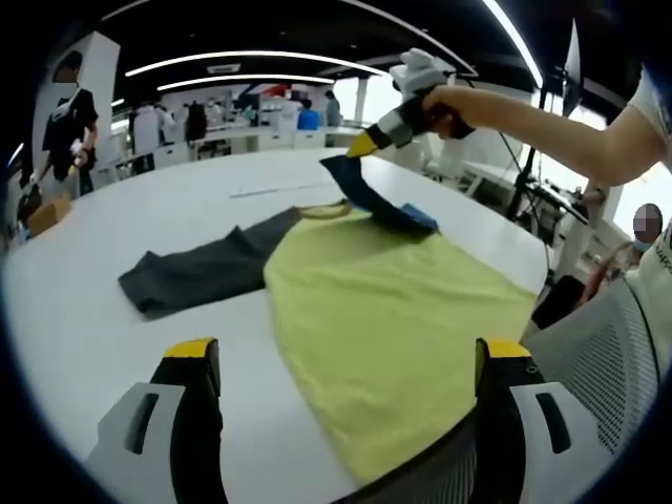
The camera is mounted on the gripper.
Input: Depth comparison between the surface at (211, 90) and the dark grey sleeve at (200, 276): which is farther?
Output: surface at (211, 90)
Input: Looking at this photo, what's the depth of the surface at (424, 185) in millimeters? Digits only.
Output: 725
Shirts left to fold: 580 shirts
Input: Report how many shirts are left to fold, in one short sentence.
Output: There are 580 shirts left to fold.
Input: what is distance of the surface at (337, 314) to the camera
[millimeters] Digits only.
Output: 236
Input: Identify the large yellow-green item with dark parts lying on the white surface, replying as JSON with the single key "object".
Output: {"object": "shirt"}
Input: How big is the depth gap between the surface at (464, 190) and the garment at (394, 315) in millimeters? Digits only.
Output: 2081
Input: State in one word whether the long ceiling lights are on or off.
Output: On
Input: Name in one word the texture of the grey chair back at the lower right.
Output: Mesh
